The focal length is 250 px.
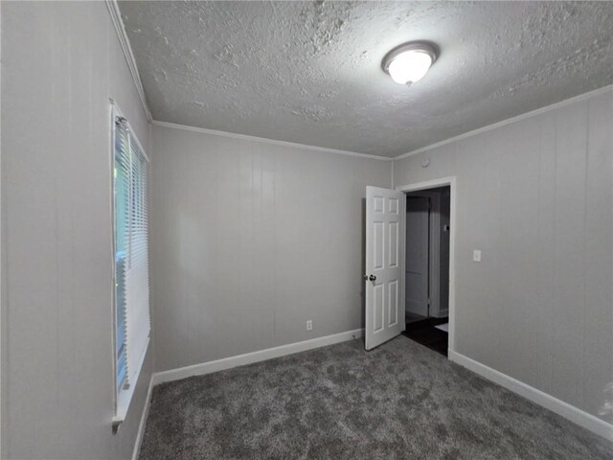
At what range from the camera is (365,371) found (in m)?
2.54

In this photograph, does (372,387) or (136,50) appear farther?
(372,387)

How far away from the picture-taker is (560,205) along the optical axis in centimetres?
199

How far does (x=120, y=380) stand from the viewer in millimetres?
1244

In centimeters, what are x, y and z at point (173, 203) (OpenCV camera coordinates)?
(-126, -25, 239)

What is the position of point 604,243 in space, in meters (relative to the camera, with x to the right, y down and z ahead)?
(2.12, 0.10, 1.79)

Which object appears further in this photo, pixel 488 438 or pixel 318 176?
pixel 318 176

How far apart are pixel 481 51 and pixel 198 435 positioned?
3023mm

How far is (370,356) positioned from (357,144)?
2453mm

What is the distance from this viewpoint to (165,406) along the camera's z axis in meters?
2.04

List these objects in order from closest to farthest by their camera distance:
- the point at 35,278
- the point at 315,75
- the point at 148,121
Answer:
the point at 35,278
the point at 315,75
the point at 148,121

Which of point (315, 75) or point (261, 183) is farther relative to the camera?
point (261, 183)

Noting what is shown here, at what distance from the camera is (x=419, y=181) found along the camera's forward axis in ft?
10.4

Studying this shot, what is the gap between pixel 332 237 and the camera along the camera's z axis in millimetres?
3193

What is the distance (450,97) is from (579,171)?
112cm

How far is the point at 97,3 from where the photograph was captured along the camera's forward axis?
0.96 m

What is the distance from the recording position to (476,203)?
2.57 m

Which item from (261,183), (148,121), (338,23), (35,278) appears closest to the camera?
(35,278)

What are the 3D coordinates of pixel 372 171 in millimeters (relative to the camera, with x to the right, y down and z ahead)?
(900, -808, 3443)

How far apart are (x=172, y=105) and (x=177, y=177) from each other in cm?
64

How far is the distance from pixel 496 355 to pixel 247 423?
2.32m

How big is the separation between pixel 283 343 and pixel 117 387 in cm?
192

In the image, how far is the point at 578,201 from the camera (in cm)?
190
